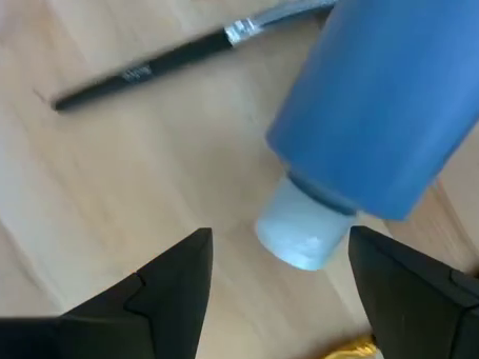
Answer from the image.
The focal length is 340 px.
The white cap at x=301, y=227 is roughly 1.0 inches across.
The segment joining the blue bottle at x=413, y=62 and the white cap at x=301, y=227 has a length of 2.2 inches.
Relative to the camera, the white cap at x=301, y=227 sits at a depth of 4.2 inches.
